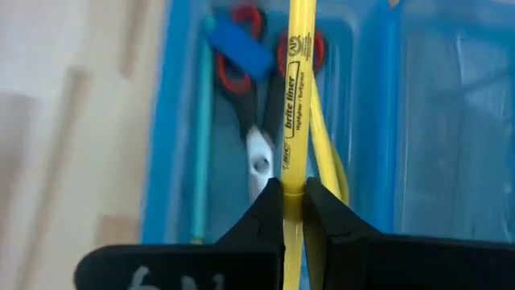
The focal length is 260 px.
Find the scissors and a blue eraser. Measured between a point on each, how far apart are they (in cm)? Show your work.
Scissors: pixel (236, 84), depth ≈ 17.8 cm
Blue eraser: pixel (231, 40), depth ≈ 17.7 cm
Gap across the image ≈ 3.0 cm
Depth gap = 17.8 - 17.7 = 0.1 cm
Distance = √(gap across the image² + depth gap²) = √(3.0² + 0.1²) = 3.0 cm
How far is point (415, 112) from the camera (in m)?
0.20
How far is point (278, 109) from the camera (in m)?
0.17
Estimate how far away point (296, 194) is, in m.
0.09
